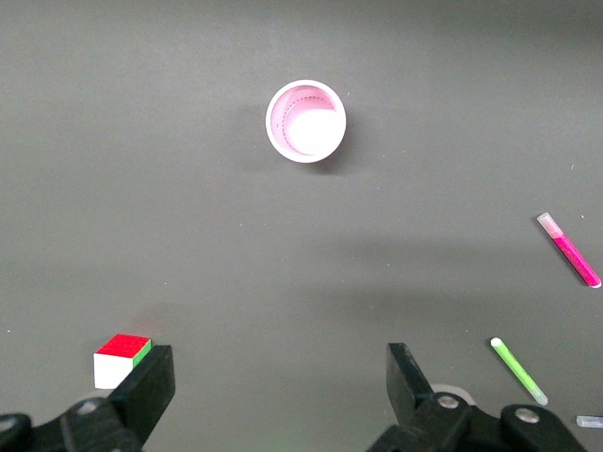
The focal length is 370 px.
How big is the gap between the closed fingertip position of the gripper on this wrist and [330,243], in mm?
374

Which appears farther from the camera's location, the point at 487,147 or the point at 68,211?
the point at 68,211

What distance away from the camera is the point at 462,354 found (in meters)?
0.554

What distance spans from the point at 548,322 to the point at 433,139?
32.0 centimetres

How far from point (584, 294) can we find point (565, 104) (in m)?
0.269

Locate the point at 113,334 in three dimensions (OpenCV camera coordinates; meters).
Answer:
(-0.312, 0.171, 0.593)

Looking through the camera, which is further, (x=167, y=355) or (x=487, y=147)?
(x=487, y=147)

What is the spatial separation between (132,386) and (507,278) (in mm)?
536

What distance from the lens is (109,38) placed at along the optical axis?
493 millimetres

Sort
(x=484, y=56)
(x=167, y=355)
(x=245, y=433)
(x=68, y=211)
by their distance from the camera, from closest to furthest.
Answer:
(x=167, y=355), (x=484, y=56), (x=68, y=211), (x=245, y=433)

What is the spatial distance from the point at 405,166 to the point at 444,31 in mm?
175

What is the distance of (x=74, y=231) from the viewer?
1.833 feet

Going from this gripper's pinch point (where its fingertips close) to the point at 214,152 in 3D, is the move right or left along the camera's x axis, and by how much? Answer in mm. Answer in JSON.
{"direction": "left", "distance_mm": 117}

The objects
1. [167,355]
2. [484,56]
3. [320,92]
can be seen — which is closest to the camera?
[167,355]

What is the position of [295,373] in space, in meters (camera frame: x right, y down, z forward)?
(-0.015, 0.229, 0.583)

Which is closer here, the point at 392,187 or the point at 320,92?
the point at 320,92

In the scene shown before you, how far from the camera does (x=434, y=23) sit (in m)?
0.460

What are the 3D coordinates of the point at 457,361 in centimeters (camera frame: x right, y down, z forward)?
(23.5, 20.1, 55.7)

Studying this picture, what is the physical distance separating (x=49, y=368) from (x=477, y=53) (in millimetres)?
818

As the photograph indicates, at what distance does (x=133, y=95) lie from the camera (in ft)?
1.667

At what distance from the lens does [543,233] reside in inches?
19.96

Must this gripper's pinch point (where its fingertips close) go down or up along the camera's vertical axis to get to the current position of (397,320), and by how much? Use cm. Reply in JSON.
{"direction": "down", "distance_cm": 7.5}

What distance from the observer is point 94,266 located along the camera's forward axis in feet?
1.866

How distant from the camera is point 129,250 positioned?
55.9 cm

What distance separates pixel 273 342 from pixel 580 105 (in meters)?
0.539

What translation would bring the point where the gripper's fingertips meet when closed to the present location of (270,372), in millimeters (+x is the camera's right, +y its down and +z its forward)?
(-44, 167, 421)

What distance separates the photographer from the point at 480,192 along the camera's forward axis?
1.647ft
